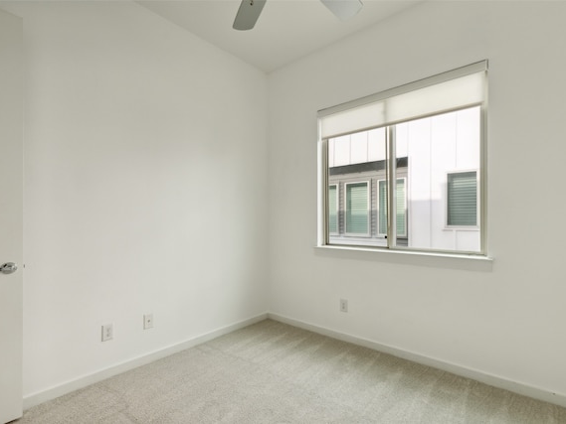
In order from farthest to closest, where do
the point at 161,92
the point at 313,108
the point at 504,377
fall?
the point at 313,108 > the point at 161,92 > the point at 504,377

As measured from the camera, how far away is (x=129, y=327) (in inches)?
89.8

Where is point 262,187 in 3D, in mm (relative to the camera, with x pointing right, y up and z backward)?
(-243, 285, -3432)

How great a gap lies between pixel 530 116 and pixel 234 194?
244 cm

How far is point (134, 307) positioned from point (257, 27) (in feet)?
8.43

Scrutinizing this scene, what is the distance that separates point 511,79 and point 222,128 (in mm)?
2344

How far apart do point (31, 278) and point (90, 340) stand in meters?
0.58

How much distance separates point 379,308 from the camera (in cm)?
263

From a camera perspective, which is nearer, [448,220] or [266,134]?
[448,220]

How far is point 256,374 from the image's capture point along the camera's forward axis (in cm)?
221

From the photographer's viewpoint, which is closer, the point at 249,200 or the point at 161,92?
the point at 161,92

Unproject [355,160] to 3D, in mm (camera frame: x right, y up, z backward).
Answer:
(716, 512, -2981)

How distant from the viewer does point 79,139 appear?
2.02 meters

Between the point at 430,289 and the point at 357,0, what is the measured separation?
79.6 inches

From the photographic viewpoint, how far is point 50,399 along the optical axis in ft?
6.14

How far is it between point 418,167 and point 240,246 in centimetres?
189

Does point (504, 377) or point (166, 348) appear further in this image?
point (166, 348)

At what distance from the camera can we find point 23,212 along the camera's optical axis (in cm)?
177

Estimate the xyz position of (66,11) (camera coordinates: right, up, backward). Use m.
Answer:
(-1.44, 1.33, -1.96)

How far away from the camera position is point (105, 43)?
215cm

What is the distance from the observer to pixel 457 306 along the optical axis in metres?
2.23

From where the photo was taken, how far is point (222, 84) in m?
3.00

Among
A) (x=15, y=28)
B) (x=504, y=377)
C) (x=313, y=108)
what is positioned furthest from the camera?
(x=313, y=108)
